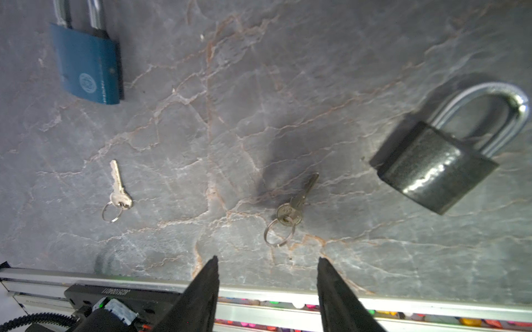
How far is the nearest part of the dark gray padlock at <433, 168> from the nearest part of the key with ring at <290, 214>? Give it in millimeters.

29mm

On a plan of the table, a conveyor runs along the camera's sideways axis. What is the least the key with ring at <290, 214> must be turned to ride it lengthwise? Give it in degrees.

69 deg

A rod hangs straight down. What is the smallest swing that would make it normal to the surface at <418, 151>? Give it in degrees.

13 deg

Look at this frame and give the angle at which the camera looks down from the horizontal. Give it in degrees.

62 deg

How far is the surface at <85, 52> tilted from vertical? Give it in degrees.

84 deg

